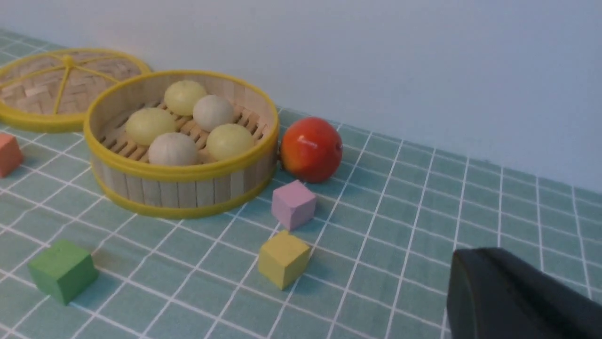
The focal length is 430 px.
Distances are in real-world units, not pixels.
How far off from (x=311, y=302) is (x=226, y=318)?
0.079 meters

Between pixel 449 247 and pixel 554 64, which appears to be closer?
pixel 449 247

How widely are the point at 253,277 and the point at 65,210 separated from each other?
21.6 centimetres

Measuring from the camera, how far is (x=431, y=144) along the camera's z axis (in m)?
0.629

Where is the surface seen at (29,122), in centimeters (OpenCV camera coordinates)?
(-35.8, -7.0, 54.7)

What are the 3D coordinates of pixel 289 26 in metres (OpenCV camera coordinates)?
(-0.029, -0.211, 0.600)

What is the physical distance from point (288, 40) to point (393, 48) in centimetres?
15.1

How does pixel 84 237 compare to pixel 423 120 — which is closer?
pixel 84 237

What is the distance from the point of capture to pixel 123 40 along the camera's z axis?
71.3cm

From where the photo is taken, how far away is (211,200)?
18.10 inches

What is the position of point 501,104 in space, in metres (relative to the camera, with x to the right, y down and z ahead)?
(0.252, -0.096, 0.566)

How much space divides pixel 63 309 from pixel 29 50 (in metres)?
0.543

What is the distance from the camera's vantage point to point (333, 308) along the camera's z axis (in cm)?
39.8

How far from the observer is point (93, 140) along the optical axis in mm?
445

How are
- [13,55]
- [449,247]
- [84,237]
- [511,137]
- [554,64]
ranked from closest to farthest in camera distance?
[84,237] < [449,247] < [554,64] < [511,137] < [13,55]

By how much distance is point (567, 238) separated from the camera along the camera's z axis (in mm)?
508

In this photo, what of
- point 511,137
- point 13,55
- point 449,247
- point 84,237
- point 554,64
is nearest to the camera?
point 84,237

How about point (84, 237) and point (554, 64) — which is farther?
point (554, 64)

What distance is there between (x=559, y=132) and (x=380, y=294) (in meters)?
0.342

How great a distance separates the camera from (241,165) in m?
0.456

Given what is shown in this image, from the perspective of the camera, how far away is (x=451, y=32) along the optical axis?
537mm

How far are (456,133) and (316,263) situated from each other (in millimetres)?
303

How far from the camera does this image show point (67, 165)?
50.9 cm
